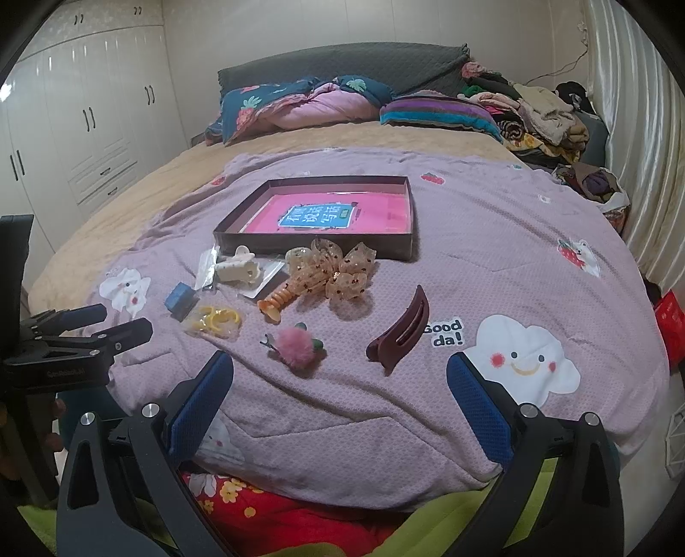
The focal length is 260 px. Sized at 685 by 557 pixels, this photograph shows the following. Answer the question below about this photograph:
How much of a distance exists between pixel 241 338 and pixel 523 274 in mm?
365

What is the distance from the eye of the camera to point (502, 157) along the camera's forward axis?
2.407 feet

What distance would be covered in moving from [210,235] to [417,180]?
1.470 feet

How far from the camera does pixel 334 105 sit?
120.1cm

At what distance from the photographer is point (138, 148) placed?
1741 mm

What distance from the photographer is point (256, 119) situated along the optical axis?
119.8cm

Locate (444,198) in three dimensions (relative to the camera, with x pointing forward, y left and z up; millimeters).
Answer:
(465, -202, 161)

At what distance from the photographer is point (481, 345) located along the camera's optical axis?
236 mm

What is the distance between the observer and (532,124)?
1.12 metres

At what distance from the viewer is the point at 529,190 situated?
0.49 m

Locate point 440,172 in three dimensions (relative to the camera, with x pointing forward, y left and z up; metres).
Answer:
(0.578, -0.249, 0.271)

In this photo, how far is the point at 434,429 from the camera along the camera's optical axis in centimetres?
19.6

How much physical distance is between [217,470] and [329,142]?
103.4cm

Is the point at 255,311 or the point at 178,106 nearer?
the point at 255,311

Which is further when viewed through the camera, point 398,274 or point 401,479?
point 398,274

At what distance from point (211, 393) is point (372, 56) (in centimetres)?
231.5

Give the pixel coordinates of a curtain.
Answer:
(634, 129)

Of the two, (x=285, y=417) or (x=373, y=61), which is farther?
(x=373, y=61)
